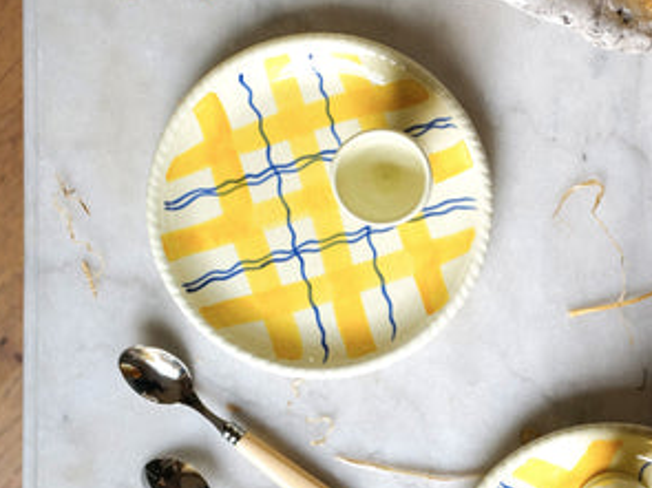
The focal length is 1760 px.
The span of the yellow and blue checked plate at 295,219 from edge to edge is 6.4 inches.
